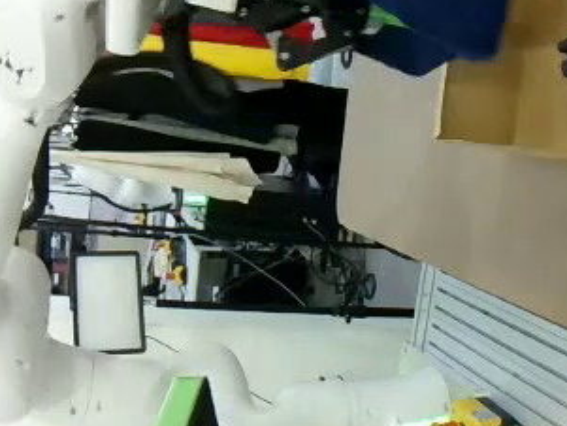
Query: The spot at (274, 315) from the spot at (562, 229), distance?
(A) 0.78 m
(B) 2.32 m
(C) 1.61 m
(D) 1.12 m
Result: (A) 0.78 m
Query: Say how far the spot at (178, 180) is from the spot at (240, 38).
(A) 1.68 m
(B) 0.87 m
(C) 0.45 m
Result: (C) 0.45 m
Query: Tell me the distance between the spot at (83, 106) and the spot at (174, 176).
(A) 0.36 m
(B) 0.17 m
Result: (A) 0.36 m
